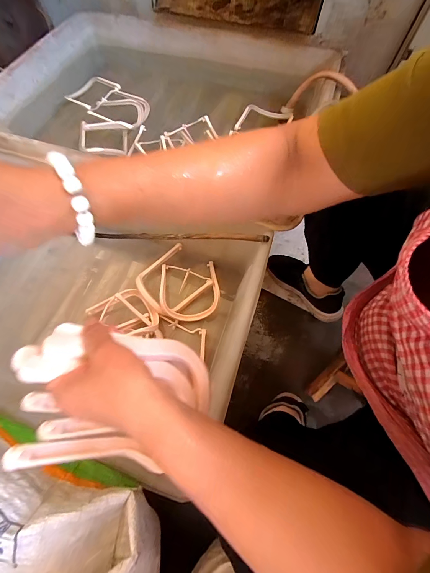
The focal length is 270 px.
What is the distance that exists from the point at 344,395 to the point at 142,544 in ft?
1.945

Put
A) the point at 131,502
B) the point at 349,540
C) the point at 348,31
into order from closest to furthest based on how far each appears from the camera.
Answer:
the point at 349,540
the point at 131,502
the point at 348,31

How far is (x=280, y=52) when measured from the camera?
0.975 metres

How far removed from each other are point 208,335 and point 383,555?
24.01 inches

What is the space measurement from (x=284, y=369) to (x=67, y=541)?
22.01 inches

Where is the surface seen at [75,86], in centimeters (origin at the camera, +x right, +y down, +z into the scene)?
(-58.8, -84.4, 105.8)

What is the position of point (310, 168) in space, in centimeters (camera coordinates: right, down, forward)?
(8.8, -11.0, 24.8)

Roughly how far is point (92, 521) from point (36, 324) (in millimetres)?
731

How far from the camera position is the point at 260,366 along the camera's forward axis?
74.0 cm

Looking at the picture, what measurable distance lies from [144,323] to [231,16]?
121.5cm

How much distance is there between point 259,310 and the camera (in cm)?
78.2

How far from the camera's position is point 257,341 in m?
0.751

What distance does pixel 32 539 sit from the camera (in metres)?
0.285

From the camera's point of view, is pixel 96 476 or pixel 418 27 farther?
pixel 418 27

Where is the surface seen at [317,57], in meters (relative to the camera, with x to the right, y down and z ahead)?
(0.371, -0.836, 0.954)

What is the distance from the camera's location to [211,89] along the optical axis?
110.2 cm

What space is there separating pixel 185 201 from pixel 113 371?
0.156 m

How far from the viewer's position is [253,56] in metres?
1.010

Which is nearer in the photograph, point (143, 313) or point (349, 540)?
point (349, 540)

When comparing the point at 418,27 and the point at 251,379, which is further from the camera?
the point at 418,27

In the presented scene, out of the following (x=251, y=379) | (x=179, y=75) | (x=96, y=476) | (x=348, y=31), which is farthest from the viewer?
(x=179, y=75)

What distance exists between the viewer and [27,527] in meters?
0.282

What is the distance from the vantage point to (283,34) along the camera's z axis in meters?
0.943
